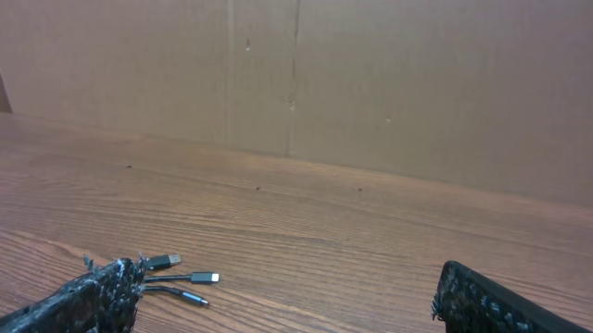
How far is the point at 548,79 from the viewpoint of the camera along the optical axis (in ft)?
1.613

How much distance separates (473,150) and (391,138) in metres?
0.151

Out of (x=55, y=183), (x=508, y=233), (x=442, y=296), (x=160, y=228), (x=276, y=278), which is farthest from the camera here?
(x=55, y=183)

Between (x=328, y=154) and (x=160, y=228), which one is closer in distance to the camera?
(x=160, y=228)

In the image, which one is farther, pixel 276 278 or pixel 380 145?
pixel 380 145

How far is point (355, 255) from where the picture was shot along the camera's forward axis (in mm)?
386

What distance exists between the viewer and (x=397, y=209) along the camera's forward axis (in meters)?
0.493

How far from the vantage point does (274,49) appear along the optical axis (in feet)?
1.948

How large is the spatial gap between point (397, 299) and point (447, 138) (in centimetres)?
35.9

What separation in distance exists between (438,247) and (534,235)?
0.542 ft

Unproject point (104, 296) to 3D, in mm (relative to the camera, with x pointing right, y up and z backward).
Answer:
(-48, -33, -75)

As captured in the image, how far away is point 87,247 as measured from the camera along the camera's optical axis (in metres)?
0.373

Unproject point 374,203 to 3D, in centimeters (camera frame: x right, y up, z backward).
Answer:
(13.6, -6.6, -50.5)

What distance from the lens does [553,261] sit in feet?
1.293

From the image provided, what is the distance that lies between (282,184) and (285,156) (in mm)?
131

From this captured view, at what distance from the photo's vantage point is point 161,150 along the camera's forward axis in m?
0.667

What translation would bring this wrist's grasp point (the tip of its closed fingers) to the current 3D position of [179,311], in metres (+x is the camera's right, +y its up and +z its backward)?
(-0.114, -0.111, -0.203)

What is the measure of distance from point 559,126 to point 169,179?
2.255ft

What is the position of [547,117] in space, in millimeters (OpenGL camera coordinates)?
(434, 81, -511)

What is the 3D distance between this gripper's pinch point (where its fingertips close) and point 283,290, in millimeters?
255

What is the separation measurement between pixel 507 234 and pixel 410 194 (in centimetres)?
15.5

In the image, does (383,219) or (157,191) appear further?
(157,191)

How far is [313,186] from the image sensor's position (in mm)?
553

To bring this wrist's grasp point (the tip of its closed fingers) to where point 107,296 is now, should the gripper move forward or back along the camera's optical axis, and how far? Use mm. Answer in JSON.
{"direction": "back", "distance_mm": 18}

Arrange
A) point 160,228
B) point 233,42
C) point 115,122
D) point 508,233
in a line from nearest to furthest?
1. point 160,228
2. point 508,233
3. point 233,42
4. point 115,122

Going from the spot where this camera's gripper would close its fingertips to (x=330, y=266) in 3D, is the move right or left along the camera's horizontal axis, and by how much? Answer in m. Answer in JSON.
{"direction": "right", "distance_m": 0.044}

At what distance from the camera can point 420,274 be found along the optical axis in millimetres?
361
